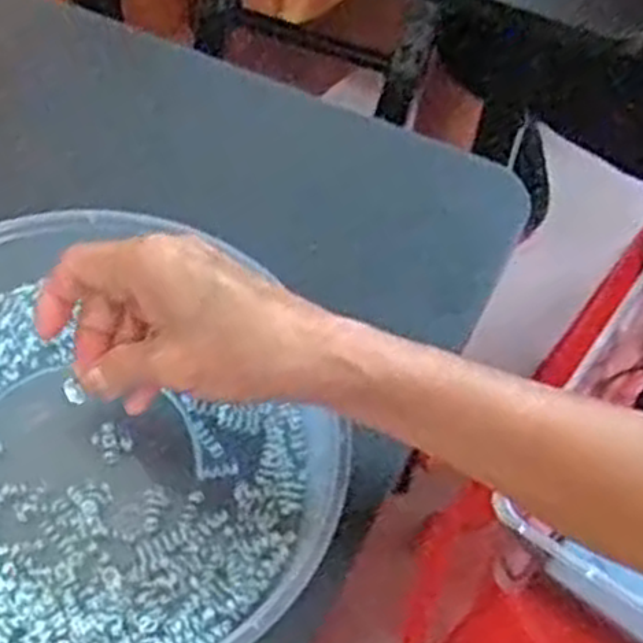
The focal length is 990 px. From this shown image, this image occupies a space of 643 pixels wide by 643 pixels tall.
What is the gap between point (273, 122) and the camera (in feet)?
1.970

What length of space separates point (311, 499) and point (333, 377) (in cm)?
8.4

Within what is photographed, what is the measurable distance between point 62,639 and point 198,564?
64 millimetres

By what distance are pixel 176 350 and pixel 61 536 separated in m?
0.105

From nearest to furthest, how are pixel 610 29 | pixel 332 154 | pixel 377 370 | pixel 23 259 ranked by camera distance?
1. pixel 377 370
2. pixel 23 259
3. pixel 332 154
4. pixel 610 29

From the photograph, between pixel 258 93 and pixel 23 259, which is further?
pixel 258 93

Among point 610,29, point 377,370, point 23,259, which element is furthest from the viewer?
point 610,29

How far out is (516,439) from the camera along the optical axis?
1.258ft

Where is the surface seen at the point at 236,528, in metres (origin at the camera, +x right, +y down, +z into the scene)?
(-0.037, 0.091, 0.426)

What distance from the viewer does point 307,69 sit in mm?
852

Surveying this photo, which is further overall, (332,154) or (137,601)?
(332,154)

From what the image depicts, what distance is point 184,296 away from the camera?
38.4 centimetres

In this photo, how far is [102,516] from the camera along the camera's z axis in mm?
426

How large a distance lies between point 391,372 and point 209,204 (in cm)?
27.7

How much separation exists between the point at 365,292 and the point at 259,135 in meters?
0.114

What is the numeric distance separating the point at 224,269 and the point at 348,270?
0.218m

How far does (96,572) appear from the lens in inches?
16.20

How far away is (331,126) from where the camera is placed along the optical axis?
59.0cm

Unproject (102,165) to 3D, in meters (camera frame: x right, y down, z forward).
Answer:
(-0.139, -0.098, 0.626)

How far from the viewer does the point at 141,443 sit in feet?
1.469

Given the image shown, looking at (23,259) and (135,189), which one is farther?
(135,189)

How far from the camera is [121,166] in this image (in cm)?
62.5

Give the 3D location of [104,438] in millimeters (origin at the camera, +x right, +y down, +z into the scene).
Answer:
(-100, 54, 448)
